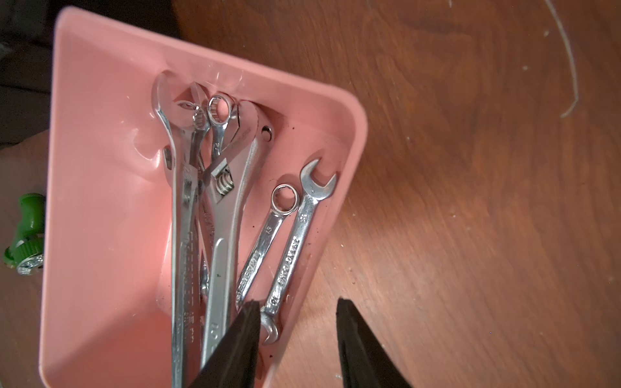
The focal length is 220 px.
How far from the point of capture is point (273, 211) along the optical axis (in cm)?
16.3

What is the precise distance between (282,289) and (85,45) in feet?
0.584

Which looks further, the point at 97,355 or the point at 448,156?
the point at 97,355

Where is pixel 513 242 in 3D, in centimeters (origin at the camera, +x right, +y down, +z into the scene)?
(12.2, 2.7, 12.6)

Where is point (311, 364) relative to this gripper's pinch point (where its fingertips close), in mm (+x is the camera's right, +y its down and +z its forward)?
(6, 79, 80)

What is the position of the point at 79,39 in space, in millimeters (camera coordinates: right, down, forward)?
(-115, -73, 111)

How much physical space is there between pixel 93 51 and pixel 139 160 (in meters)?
0.063

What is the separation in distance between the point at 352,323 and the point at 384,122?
0.366ft

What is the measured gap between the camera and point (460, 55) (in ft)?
0.411

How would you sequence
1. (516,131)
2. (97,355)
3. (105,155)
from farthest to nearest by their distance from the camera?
(97,355) > (105,155) > (516,131)

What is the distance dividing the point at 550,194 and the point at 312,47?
163 mm

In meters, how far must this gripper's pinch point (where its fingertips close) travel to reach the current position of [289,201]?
0.079

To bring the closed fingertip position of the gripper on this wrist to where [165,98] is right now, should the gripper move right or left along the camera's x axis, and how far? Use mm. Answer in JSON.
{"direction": "left", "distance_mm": 83}

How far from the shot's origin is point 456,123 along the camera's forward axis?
12.8 centimetres

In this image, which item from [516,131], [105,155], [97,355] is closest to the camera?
[516,131]

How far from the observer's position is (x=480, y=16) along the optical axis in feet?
0.397

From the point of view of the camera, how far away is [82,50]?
114mm

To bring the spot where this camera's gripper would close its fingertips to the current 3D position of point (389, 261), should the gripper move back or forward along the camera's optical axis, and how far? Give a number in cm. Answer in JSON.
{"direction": "forward", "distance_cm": 5.3}

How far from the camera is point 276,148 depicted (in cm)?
15.8

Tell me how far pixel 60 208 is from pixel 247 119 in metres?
0.127

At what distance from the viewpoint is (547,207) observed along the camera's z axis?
11.9 centimetres

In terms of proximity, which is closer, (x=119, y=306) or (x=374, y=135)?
(x=374, y=135)

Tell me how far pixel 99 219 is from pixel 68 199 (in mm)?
23

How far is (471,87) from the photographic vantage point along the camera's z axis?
0.125m

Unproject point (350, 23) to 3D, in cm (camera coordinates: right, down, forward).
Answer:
(3.1, -10.2, 14.0)

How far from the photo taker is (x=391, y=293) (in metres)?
0.150

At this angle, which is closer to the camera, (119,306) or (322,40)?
(322,40)
